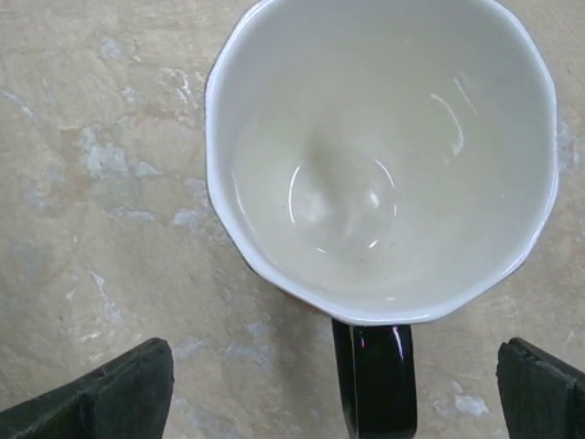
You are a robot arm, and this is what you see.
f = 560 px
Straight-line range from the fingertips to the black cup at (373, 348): 12 millimetres.
